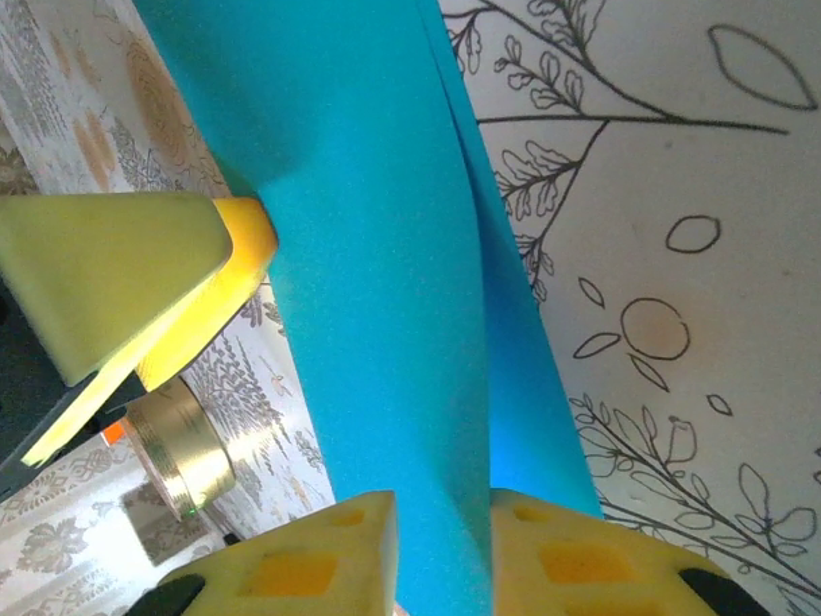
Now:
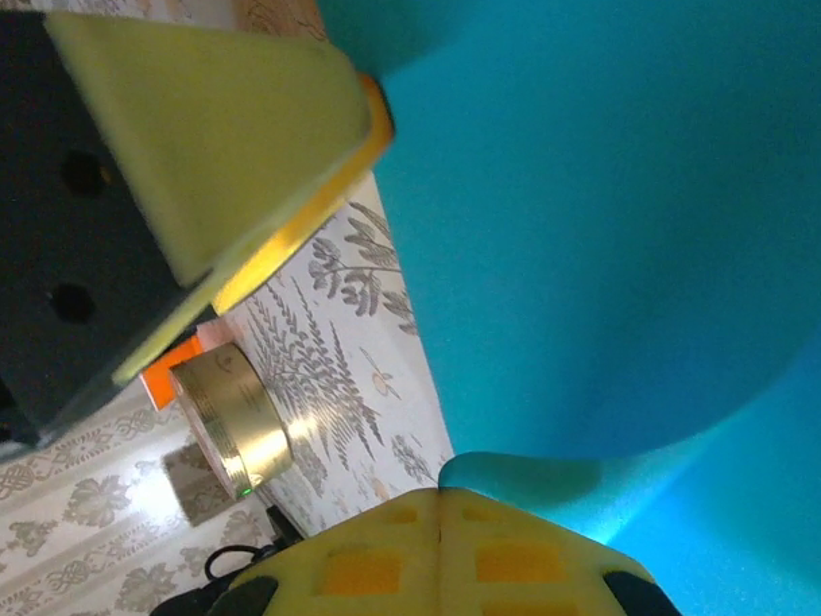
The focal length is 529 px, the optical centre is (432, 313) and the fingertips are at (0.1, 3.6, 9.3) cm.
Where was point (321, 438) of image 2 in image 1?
[251, 450]
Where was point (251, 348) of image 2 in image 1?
[188, 373]
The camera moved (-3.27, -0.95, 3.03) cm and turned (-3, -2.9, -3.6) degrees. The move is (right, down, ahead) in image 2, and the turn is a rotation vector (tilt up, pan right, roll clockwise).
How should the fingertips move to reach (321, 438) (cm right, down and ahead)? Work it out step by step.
Match in image 1: (251, 450)
Lens distortion: small
Corrected for the turn = (251, 450) rotated by (3, 2.9, 3.6) degrees = (275, 408)
Parallax in x = 275 - 321 = -46 px
Pixels from centre = 275 - 432 = -157 px
Depth = (focal length * move right - pixels from centre * move ahead) / parallax = (529 * (-3.27) - (-157) * 3.03) / (-46) = (-1729.83 - (-475.71)) / (-46) = -1254.12 / (-46) = 27.3 cm
Right of the camera = (x - centre x) * depth / focal length = (321 - 432) * 27.3 / 529 = -5.7 cm
Down from the camera = (y - centre y) * depth / focal length = (438 - 313) * 27.3 / 529 = 6.5 cm
Offset = (right, down, depth) - fingertips = (-5.7, 6.5, 27.3) - (0.1, 3.6, 9.3) = (-5.8, 2.9, 18.0) cm
Between the fingers? no
